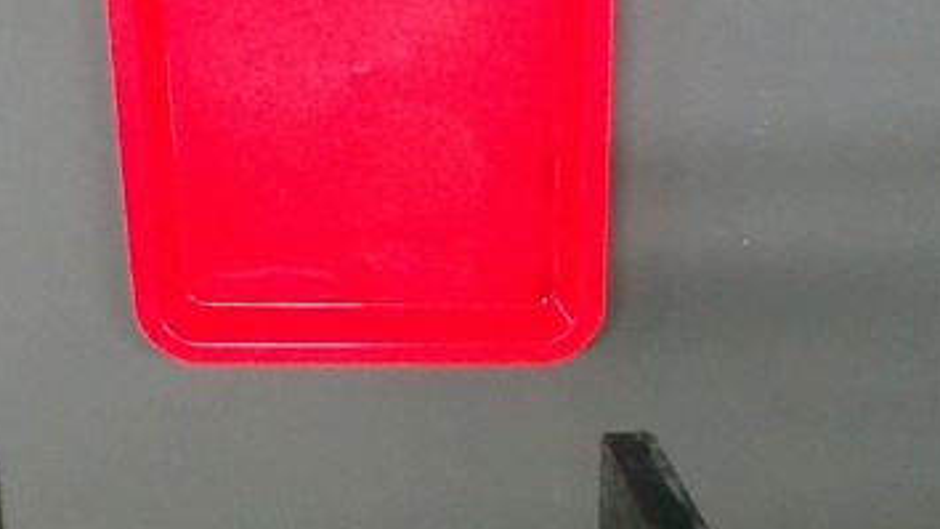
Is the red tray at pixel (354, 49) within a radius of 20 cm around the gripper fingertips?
Nope
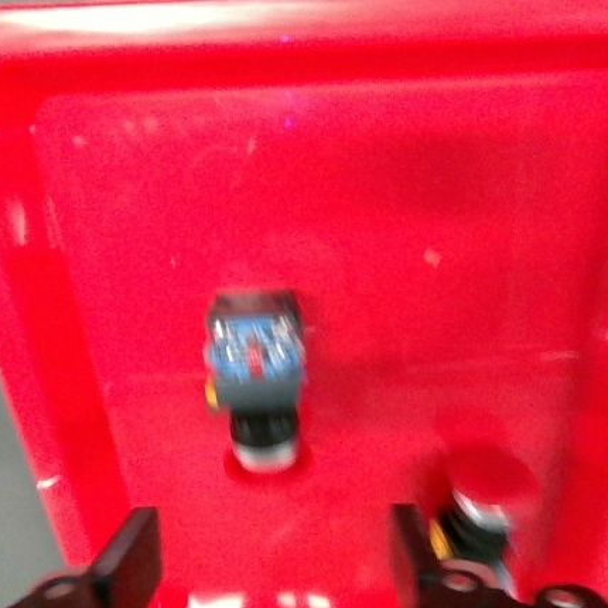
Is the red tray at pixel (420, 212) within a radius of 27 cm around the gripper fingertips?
Yep
